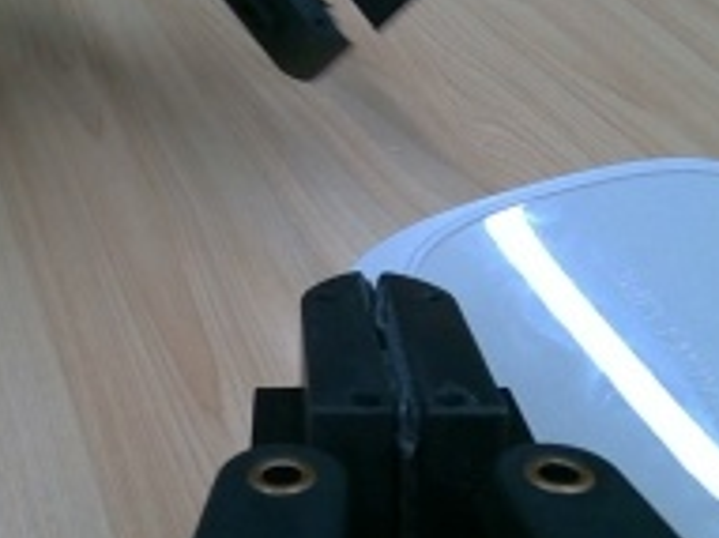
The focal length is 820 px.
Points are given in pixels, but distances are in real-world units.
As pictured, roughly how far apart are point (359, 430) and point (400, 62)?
12.85 inches

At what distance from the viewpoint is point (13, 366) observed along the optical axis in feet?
0.808

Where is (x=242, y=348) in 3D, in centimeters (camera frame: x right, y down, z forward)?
(-3.8, 2.6, 26.2)

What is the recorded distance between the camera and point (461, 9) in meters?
0.425

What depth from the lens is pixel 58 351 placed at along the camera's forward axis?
25.2 cm

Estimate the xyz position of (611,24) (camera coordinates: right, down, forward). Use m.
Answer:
(0.129, -0.125, 0.431)

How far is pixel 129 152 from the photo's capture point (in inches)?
12.64

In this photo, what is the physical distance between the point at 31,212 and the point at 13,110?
0.062 meters

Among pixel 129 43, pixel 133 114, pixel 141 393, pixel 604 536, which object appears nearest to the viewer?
pixel 604 536

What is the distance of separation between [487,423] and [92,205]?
24.9 cm

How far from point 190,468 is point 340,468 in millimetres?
170

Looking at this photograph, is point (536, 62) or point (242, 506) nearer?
point (242, 506)

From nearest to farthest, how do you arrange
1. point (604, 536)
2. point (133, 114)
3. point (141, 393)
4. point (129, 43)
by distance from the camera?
point (604, 536)
point (141, 393)
point (133, 114)
point (129, 43)

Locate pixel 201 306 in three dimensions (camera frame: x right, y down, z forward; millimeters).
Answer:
(-53, 13, 271)

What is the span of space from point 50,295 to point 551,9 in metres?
0.299

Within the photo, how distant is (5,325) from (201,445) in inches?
3.08

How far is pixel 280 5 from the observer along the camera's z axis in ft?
0.758

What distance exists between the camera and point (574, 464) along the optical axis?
0.073 m

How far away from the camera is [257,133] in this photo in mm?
338

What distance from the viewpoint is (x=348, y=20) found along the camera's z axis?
1.332ft

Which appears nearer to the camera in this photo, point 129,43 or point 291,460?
point 291,460

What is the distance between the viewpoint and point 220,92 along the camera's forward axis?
355mm

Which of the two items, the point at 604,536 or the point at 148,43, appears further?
the point at 148,43
